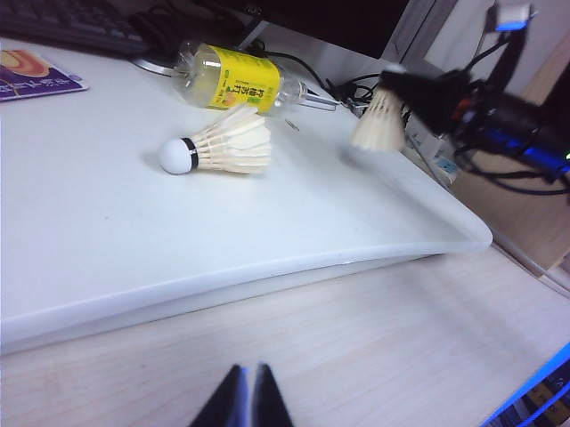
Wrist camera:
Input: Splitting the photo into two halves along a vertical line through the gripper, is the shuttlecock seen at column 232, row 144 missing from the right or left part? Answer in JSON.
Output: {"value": "right"}
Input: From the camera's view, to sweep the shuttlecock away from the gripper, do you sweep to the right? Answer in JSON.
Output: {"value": "no"}
